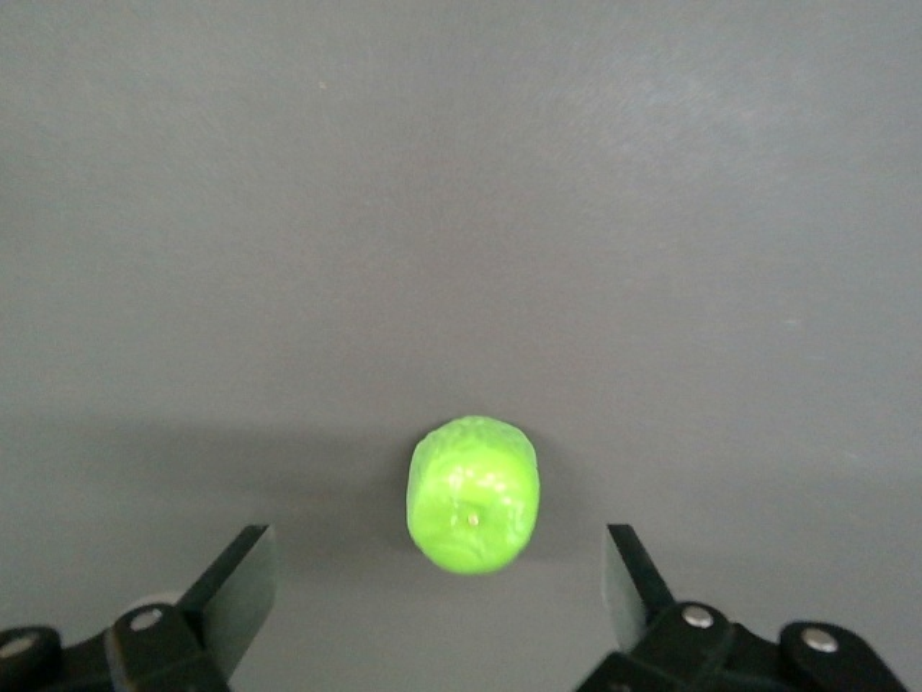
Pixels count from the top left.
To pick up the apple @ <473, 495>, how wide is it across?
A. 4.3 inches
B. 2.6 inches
B
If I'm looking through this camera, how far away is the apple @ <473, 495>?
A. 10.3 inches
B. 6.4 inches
A
